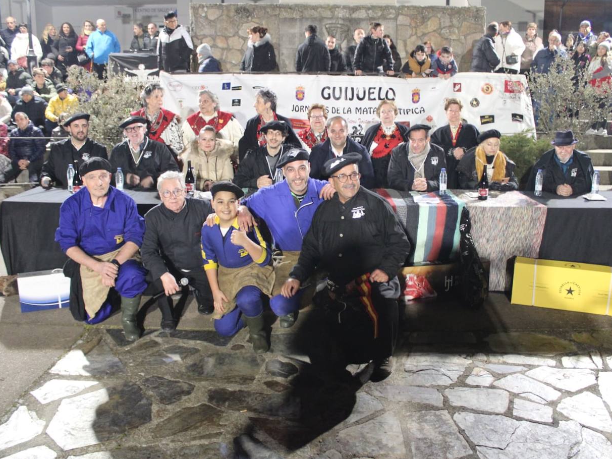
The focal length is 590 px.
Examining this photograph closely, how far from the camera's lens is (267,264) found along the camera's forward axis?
4644mm

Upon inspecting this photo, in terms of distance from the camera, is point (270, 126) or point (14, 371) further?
point (270, 126)

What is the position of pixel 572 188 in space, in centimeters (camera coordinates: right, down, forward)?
(268, -41, 587)

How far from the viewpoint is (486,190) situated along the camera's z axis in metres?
5.61

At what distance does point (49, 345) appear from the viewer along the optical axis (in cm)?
458

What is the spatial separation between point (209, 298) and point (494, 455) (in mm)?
2680

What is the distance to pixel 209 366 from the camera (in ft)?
13.9

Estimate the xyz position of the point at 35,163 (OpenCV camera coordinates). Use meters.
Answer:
(-4.59, -1.13, 10.02)

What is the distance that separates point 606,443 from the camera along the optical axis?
3.30 meters

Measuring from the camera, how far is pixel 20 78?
12.5m

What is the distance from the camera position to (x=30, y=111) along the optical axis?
10.9m

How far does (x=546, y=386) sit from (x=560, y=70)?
29.7ft

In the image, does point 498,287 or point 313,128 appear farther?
point 313,128

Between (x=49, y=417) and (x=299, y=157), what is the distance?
2.57 m

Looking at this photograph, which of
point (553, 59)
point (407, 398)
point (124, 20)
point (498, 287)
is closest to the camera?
point (407, 398)

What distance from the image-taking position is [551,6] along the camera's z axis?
52.7 feet

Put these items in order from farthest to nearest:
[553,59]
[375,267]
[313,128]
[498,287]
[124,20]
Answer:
[124,20]
[553,59]
[313,128]
[498,287]
[375,267]

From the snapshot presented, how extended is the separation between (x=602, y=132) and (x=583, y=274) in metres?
7.21

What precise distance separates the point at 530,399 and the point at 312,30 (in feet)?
27.5

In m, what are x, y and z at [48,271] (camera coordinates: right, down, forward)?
(-2.30, 0.37, 5.26)

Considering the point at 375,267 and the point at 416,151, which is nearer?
the point at 375,267

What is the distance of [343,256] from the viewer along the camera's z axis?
4.53m

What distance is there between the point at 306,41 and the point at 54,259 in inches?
264
